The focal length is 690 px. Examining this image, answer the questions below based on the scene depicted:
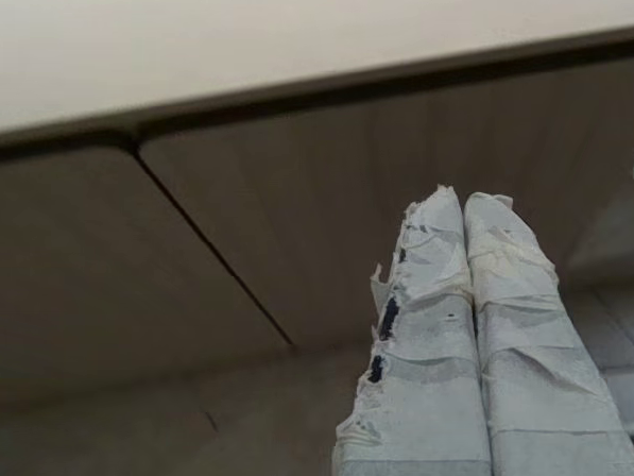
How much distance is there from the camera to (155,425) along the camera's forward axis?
126.0 centimetres

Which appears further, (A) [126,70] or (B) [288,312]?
(B) [288,312]

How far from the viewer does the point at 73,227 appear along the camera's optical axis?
54.8 cm

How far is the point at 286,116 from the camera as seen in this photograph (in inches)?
17.30

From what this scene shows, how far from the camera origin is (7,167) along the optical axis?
44.9 centimetres

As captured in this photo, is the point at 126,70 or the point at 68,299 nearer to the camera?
the point at 126,70

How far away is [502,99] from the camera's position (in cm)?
45.3

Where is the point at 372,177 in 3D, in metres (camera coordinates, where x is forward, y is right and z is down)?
(0.539, 0.045, -0.046)

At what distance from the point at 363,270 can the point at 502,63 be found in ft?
1.204

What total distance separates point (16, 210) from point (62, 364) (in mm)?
574

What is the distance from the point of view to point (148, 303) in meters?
0.765

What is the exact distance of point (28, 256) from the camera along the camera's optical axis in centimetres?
59.0

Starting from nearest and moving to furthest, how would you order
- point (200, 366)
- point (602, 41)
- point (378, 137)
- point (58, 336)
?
point (602, 41), point (378, 137), point (58, 336), point (200, 366)

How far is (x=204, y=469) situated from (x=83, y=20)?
952 mm

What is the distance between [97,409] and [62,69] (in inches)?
38.12

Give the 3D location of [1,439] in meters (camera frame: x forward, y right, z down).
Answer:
(1.283, -0.551, 0.358)

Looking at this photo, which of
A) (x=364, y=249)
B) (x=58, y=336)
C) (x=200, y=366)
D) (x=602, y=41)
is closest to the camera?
(x=602, y=41)

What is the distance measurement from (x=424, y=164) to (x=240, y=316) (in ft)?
1.388

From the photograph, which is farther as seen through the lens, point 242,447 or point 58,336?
point 242,447

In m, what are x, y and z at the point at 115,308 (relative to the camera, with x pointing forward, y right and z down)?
(0.769, -0.212, 0.077)

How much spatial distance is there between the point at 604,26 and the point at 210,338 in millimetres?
728

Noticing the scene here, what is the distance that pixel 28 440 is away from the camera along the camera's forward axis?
4.187 ft

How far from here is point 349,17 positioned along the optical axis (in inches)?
16.55
